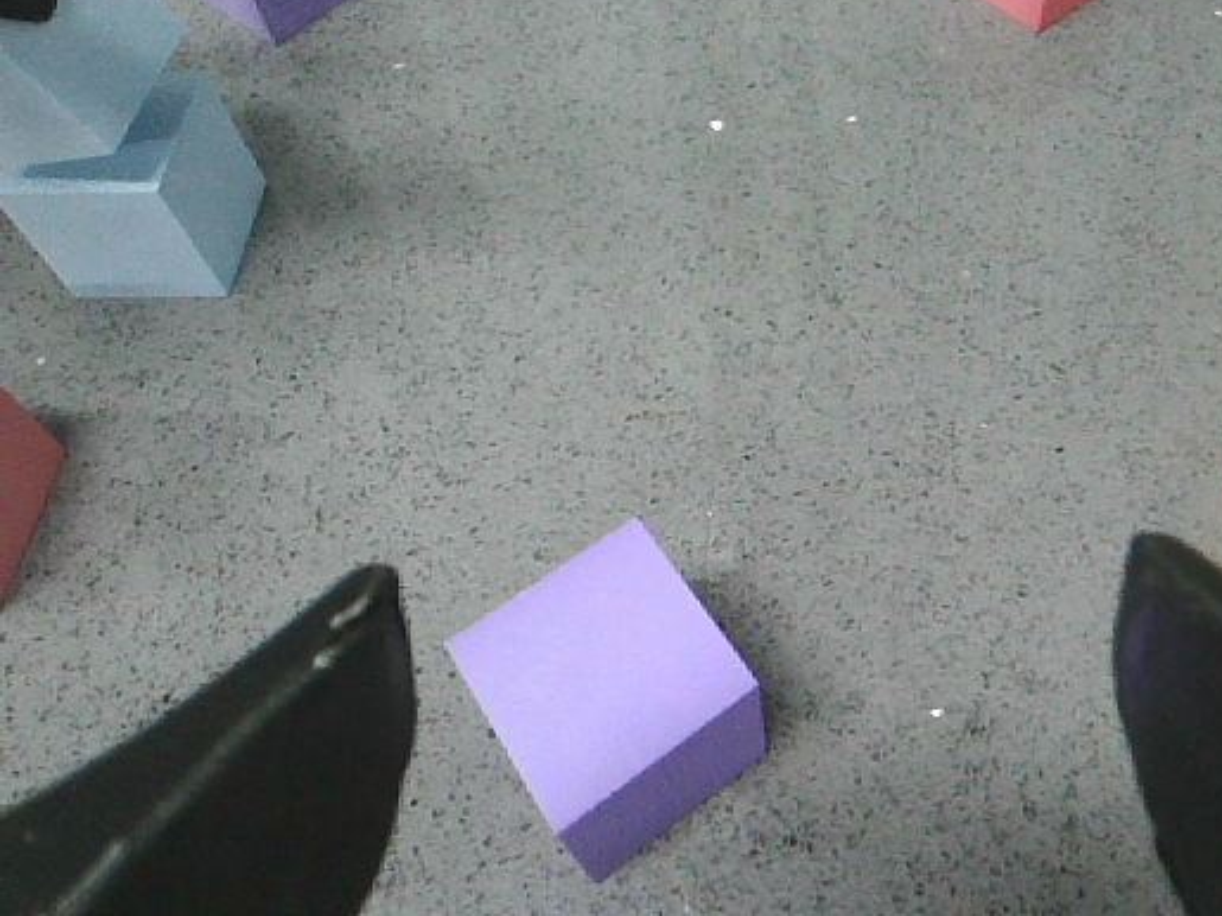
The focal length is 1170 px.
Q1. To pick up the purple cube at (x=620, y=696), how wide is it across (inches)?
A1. I'd put it at 2.4 in.

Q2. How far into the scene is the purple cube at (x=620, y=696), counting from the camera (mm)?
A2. It's roughly 299 mm from the lens.

